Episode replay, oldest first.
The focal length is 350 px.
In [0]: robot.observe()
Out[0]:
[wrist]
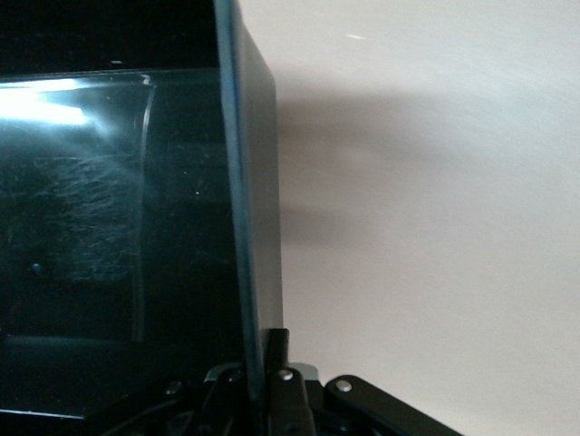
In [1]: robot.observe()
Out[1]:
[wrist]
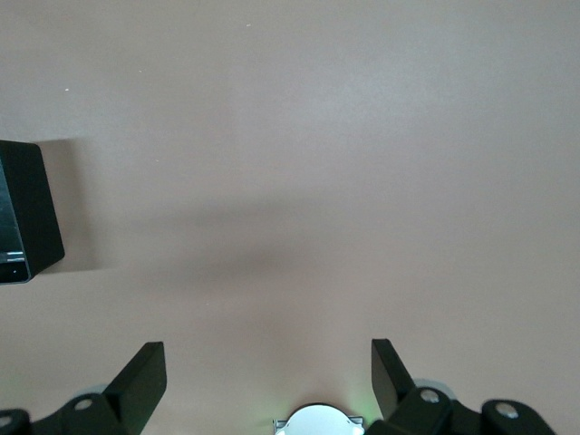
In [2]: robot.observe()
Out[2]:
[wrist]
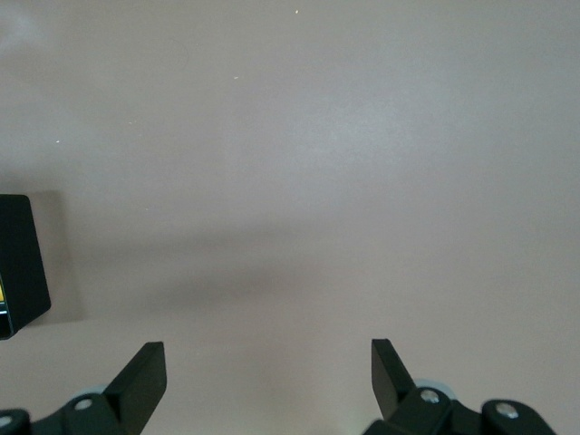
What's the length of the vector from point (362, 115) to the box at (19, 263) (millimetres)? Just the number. 630
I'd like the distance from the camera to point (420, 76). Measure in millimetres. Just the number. 581
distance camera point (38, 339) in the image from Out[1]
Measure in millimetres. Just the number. 729
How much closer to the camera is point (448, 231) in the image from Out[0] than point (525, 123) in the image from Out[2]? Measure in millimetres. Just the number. 317
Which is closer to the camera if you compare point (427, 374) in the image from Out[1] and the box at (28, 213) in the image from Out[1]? box at (28, 213) in the image from Out[1]
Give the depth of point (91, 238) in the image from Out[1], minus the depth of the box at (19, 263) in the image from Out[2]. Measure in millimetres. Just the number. 89
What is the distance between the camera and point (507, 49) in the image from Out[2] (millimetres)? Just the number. 569
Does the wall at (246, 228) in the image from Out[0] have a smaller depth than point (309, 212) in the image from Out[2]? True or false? true
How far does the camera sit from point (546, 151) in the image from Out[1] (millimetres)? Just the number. 593
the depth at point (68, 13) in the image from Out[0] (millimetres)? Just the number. 154
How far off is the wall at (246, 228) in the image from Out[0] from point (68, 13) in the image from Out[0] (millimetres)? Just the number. 140
